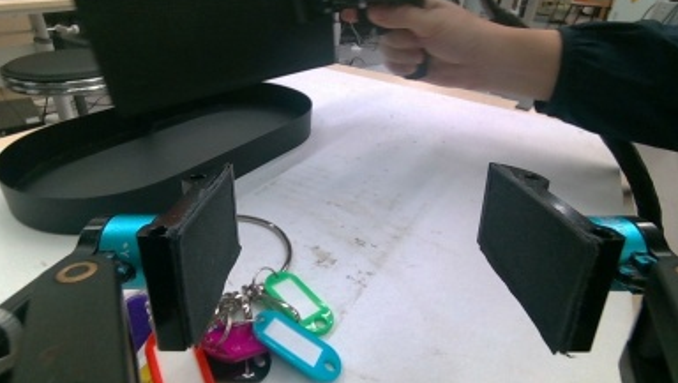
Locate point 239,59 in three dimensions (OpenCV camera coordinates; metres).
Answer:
(-0.080, -0.107, 0.303)

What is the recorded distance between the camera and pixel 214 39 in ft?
0.939

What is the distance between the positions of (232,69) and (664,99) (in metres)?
0.359

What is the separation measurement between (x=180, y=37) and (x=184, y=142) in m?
0.133

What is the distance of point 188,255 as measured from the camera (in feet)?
0.242

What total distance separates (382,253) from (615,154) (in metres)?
0.284

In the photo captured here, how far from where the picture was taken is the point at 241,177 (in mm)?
331

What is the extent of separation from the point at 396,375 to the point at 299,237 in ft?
0.375

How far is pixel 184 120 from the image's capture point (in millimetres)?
425

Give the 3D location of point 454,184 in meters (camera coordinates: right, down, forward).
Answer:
(0.103, -0.006, 0.348)

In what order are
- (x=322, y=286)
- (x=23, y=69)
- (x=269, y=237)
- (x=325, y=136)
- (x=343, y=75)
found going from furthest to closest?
1. (x=23, y=69)
2. (x=343, y=75)
3. (x=325, y=136)
4. (x=269, y=237)
5. (x=322, y=286)

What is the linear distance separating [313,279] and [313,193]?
0.099m

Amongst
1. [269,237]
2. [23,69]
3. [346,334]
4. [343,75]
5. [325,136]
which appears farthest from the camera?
[23,69]

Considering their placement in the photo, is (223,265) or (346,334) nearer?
(223,265)

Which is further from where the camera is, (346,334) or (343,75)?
(343,75)

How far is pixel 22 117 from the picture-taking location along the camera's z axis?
1793 millimetres

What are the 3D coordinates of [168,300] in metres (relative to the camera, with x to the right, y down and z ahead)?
(-0.033, 0.021, 0.072)

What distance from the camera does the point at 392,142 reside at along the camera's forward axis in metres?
0.419

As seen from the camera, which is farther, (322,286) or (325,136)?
(325,136)

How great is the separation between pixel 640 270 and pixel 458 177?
0.955ft

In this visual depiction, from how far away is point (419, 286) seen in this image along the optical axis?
0.781ft

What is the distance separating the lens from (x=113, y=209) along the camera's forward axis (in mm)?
249

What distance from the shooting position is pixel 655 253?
76 millimetres
